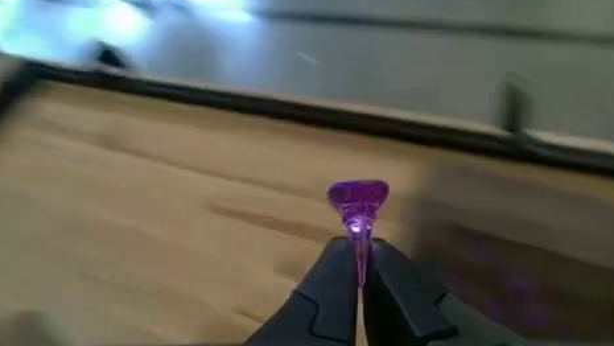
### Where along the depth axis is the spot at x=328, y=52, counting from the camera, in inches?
approx. 77.8 in

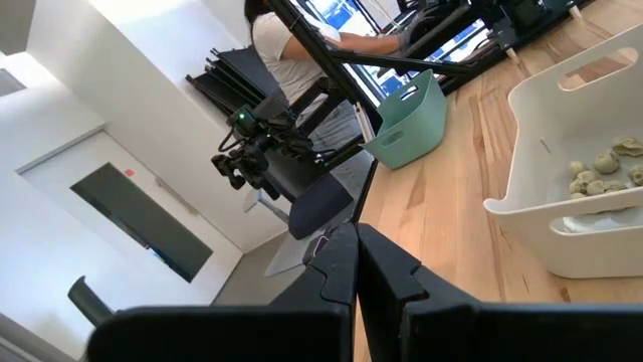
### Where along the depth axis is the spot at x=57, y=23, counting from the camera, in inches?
approx. 109.7 in

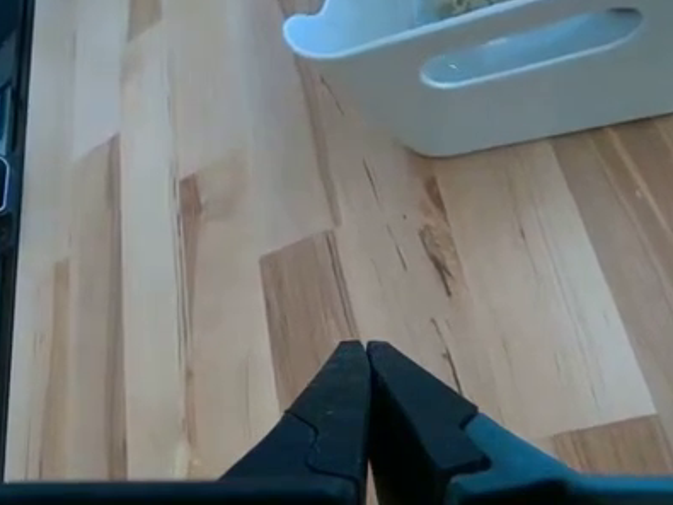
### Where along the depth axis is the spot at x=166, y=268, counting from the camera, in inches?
approx. 11.2 in

